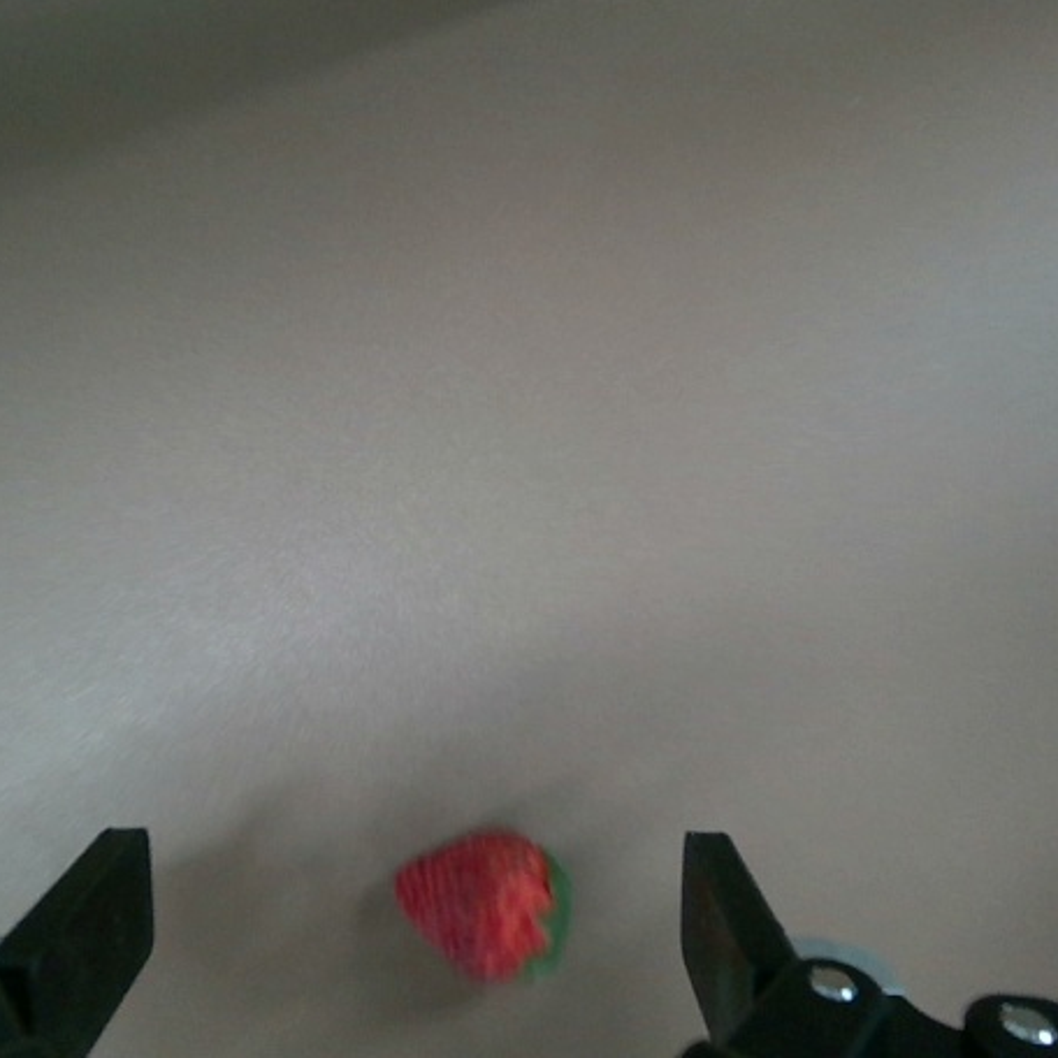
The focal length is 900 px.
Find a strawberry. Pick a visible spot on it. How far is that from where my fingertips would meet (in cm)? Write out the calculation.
Where the fingertips would meet: at (419, 851), depth ≈ 16.4 cm
Strawberry: at (486, 896), depth ≈ 20.3 cm
Ahead = object depth - fingertip depth = 20.3 - 16.4 = 3.9 cm
Right of the fingertips ≈ 1.3 cm
Down from the fingertips ≈ 2.5 cm
Distance = sqrt(ahead^2 + right^2 + down^2) = sqrt(3.9^2 + 1.3^2 + 2.5^2) = 4.8 cm
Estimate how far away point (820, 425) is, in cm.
26.3
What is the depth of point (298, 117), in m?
0.26
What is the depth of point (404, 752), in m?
0.22
